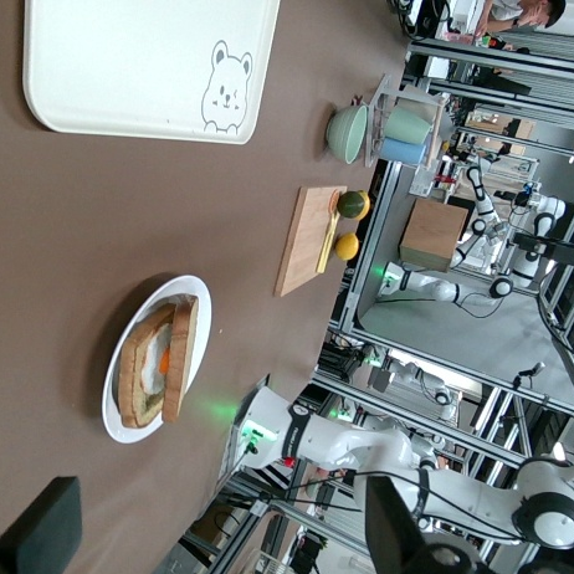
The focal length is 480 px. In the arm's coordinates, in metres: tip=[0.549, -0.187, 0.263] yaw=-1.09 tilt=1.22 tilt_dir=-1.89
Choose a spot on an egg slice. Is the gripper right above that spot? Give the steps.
Egg slice: pixel (153, 378)
Where the gripper would land: left of the picture
Error right in the picture ≈ 0.184 m
Error up in the picture ≈ -0.331 m
Picture right, in the arm's axes = (cos(yaw), sin(yaw)) = (cos(-1.09), sin(-1.09)) = (0.462, -0.887)
Picture up, in the arm's axes = (-sin(yaw), cos(yaw)) = (0.887, 0.462)
Move = error right * picture right + error up * picture up = 0.184 * (0.462, -0.887) + (-0.331) * (0.887, 0.462) = (-0.209, -0.316) m
Goal = tip + move = (0.549, -0.187) + (-0.209, -0.316) = (0.340, -0.503) m
Distance to move = sqrt((-0.209)^2 + (-0.316)^2) = 0.379 m
Lined up (within 0.02 m)? 0.379 >= 0.02, so no
